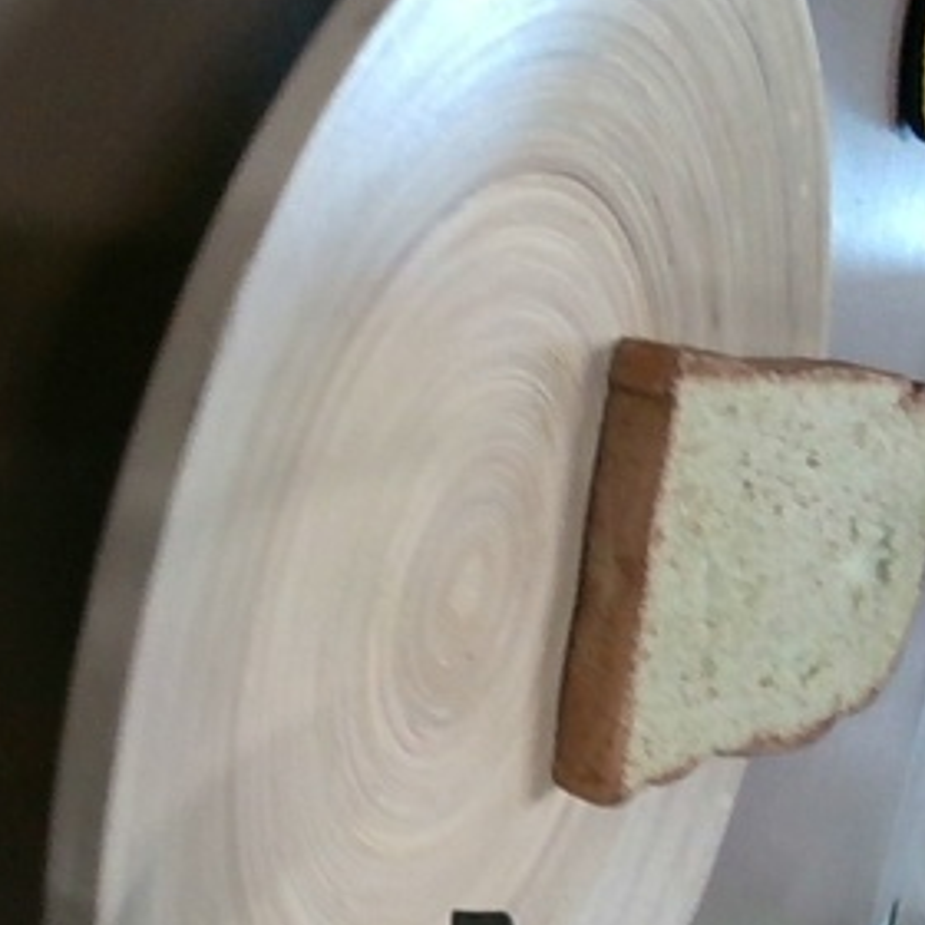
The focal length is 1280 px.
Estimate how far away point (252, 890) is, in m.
0.214
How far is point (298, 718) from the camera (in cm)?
22.1
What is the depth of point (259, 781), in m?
0.211
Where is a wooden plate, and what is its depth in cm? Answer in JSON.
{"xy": [546, 143], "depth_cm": 24.2}
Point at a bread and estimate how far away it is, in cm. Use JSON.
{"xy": [764, 493], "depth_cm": 32.6}
